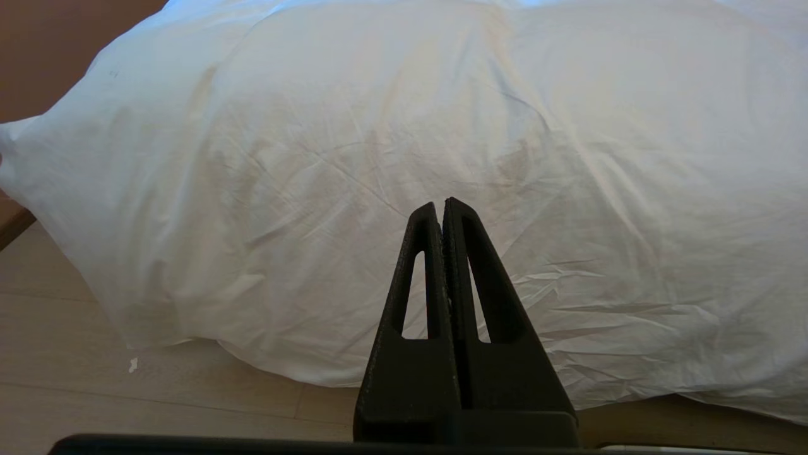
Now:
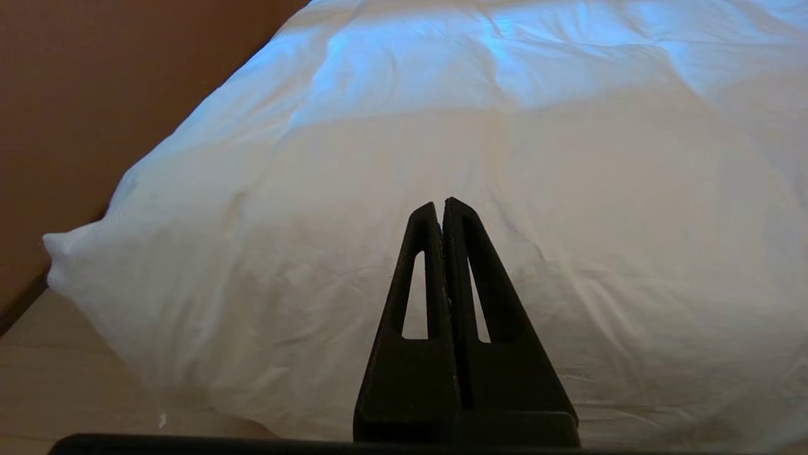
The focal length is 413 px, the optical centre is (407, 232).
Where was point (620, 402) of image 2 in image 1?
[632, 302]
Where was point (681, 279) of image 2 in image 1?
[703, 152]
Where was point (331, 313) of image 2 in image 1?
[309, 199]
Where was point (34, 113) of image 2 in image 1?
[6, 49]
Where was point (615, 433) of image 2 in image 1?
[624, 344]
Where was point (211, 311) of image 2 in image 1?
[176, 201]
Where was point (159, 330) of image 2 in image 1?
[119, 228]
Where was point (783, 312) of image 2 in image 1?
out of view
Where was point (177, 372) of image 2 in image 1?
[140, 281]
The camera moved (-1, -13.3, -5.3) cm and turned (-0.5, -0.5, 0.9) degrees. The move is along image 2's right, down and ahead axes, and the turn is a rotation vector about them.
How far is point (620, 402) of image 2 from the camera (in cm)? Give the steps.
Same point in image 1: (632, 302)
Lens distortion: small
With the camera's turn undone = (632, 302) rotated by (0.5, 0.5, -0.9) degrees = (637, 295)
Disparity in y = 295 − 402 = -107 px
Pixels from centre = 295 − 232 = 63 px
Depth = (focal length × move down − pixels from centre × move ahead) ÷ disparity = (413 × (-13.3) − 63 × (-5.3)) ÷ (-107) = (-5492.9 − (-333.9)) ÷ (-107) = -5159 ÷ (-107) = 48.2 cm
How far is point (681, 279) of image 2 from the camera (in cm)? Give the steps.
Same point in image 1: (703, 152)
Lens distortion: small
With the camera's turn undone = (703, 152) rotated by (0.5, 0.5, -0.9) degrees = (708, 143)
Disparity in y = 143 − 279 = -136 px
Pixels from centre = 143 − 232 = -89 px
Depth = (focal length × move down − pixels from centre × move ahead) ÷ disparity = (413 × (-13.3) − (-89) × (-5.3)) ÷ (-136) = (-5492.9 − 471.7) ÷ (-136) = -5964.6 ÷ (-136) = 43.9 cm
